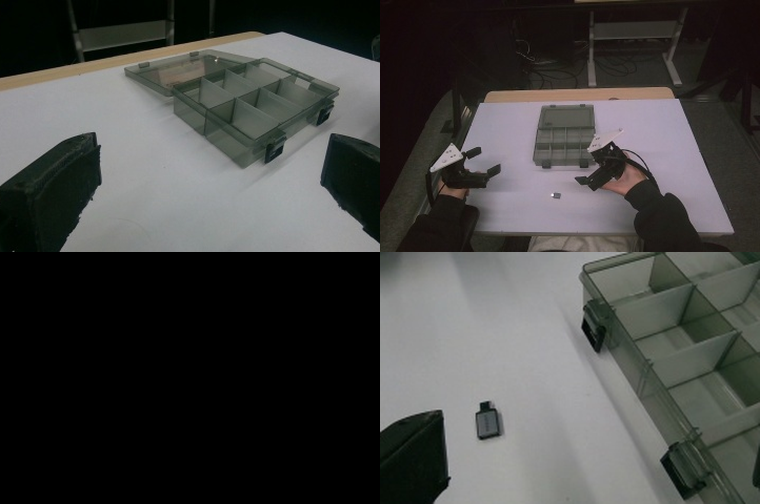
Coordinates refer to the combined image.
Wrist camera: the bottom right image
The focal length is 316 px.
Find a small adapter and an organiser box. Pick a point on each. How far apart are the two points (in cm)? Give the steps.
Small adapter: pixel (488, 423), depth ~ 20.7 cm
Organiser box: pixel (727, 345), depth ~ 20.1 cm
Offset across the image ~ 16.3 cm
Depth offset = 20.7 - 20.1 = 0.6 cm
Distance = sqrt(offset across the image**2 + depth offset**2) = sqrt(16.3**2 + 0.6**2) = 16.3 cm
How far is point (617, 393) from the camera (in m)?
0.222
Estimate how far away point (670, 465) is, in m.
0.185
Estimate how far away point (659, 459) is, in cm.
19.6
